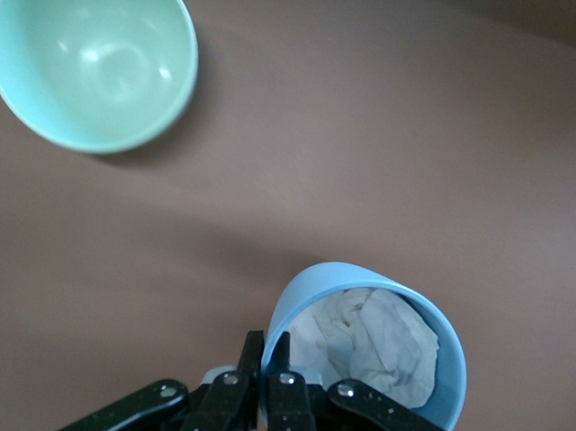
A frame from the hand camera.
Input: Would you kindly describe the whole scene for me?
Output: A black gripper is at the rim of a light blue cup that has crumpled white material inside. A mint-green bowl sits at the upper left, partly out of view. Both are on a plain brownish surface.
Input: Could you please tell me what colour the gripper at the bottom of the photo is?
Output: Mostly black
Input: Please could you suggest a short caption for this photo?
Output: Gripper at a blue cup near a green bowl
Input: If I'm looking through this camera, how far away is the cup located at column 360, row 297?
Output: 0.173 m
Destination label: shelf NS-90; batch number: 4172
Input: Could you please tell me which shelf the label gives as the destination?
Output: NS-90
